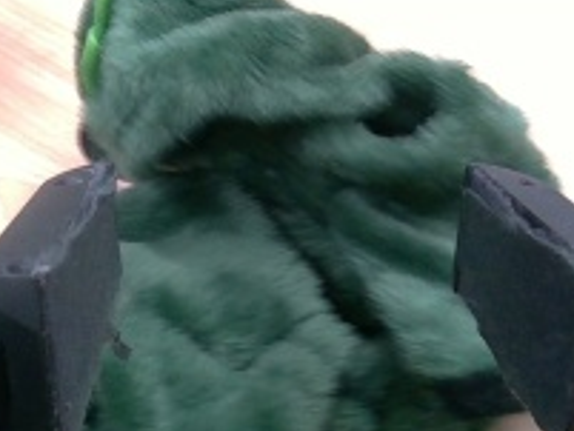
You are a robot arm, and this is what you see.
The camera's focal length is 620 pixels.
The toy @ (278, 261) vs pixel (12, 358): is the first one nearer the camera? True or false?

False

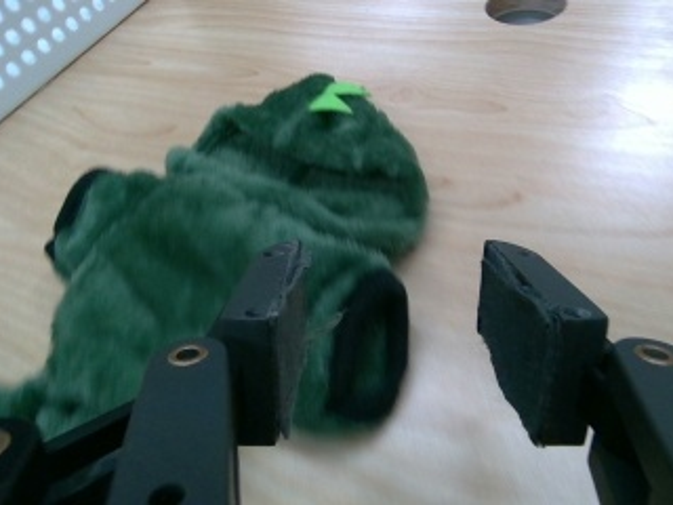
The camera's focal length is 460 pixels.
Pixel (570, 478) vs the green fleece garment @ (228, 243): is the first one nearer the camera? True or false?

True

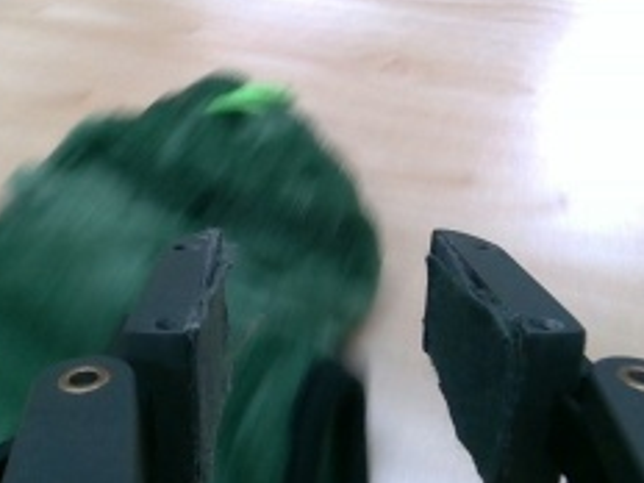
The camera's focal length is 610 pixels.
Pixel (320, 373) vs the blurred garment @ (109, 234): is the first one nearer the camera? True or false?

True

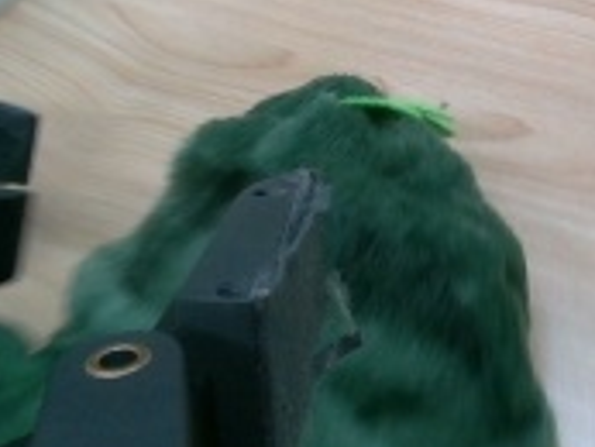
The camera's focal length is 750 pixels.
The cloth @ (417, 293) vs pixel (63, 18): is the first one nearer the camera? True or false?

True

